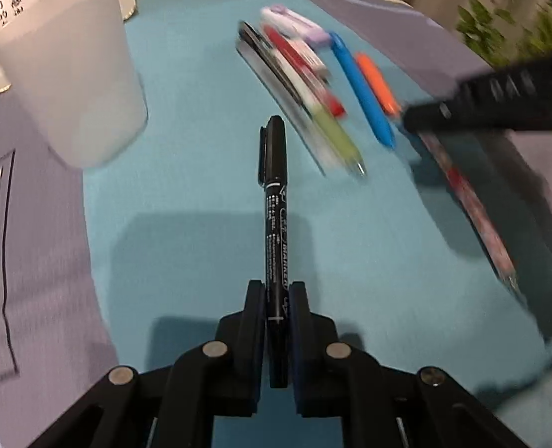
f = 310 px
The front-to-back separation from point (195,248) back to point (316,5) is 13 centimeters.
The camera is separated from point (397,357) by 11 centimeters.
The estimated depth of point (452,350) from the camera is 12 centimeters.
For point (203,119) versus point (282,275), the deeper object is point (203,119).
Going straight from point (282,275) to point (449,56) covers 29 centimeters.
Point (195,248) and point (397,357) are 10 centimeters apart.
